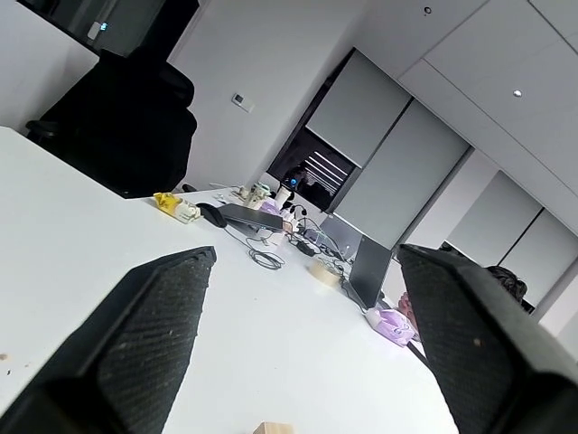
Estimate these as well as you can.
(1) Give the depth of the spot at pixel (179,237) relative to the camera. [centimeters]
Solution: It's 54.0 centimeters away.
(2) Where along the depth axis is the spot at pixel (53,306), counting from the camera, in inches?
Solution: Roughly 9.4 inches.
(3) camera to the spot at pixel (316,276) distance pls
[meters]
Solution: Somewhere near 0.945 meters.
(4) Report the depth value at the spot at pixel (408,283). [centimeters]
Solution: 9.3 centimeters.
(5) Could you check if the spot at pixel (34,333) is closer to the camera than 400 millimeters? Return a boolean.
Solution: true
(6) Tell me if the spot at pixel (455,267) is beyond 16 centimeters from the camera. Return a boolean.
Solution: false
